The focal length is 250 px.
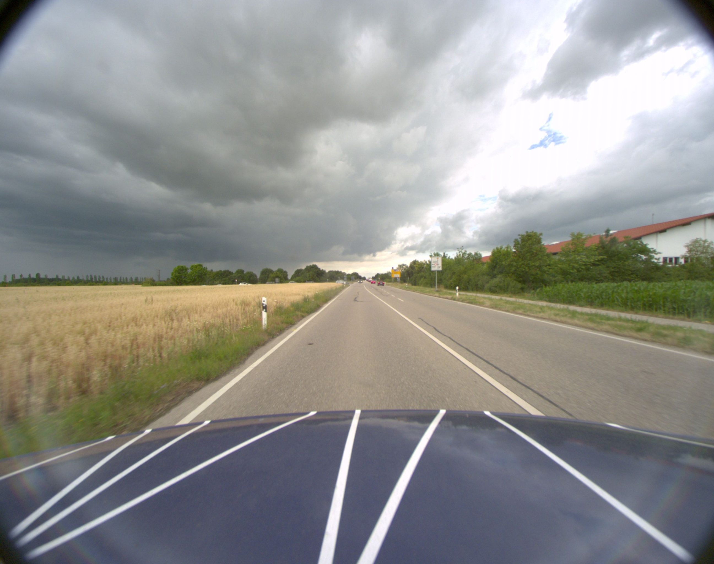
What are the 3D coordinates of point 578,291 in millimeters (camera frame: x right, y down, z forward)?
(16023, 511, 18288)

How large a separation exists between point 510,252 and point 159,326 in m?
34.8

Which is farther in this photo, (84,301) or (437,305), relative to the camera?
(437,305)

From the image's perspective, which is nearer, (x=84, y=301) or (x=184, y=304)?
(x=184, y=304)

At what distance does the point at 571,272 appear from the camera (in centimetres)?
2671

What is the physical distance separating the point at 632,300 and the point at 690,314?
2987 mm

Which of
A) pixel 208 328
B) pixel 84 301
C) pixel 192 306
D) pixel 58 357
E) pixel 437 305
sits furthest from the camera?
pixel 437 305

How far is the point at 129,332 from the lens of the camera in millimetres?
5465

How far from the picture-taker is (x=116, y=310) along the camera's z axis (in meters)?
7.50

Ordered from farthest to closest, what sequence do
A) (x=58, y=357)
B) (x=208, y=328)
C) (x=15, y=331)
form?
(x=208, y=328), (x=15, y=331), (x=58, y=357)

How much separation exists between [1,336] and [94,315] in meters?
2.66

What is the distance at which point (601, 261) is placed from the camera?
26493mm

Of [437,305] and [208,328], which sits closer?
[208,328]

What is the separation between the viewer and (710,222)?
110ft

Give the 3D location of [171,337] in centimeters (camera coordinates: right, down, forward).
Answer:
(-463, 130, 622)

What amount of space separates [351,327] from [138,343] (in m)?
5.65

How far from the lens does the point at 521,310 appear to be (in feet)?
37.7

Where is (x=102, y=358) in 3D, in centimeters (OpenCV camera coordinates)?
(-423, 121, 414)

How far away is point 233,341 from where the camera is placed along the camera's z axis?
20.8 ft

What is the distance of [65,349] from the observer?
409cm

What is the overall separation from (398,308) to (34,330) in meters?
12.2

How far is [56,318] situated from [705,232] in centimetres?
6040

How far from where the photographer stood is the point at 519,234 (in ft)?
89.3
